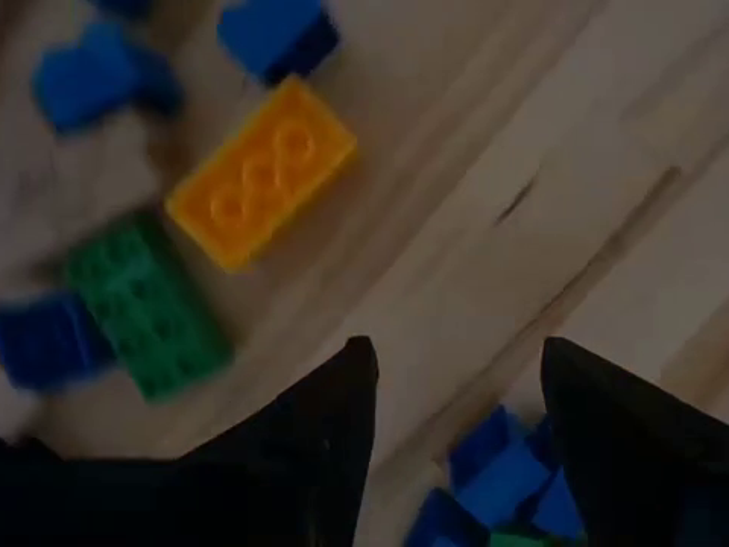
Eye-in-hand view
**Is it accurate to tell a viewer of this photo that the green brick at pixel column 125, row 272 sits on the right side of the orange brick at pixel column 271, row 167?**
No

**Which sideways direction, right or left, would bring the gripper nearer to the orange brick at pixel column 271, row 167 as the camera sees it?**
Left

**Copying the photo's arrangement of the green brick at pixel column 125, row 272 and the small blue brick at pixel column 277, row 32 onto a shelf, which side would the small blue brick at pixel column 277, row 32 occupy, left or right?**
Right

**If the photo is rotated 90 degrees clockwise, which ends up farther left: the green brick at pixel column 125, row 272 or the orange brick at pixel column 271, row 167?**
The green brick

